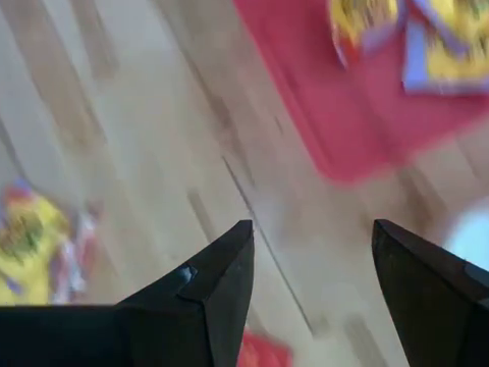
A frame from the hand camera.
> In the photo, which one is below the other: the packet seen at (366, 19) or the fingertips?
The fingertips appear below the packet seen at (366, 19) in the photo.
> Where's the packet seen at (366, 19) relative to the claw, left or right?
I'd say right.
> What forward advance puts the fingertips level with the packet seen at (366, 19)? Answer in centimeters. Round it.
18 cm along the approach axis.
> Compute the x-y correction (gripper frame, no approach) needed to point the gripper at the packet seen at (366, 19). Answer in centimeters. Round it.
Go 5 cm right and 8 cm up.
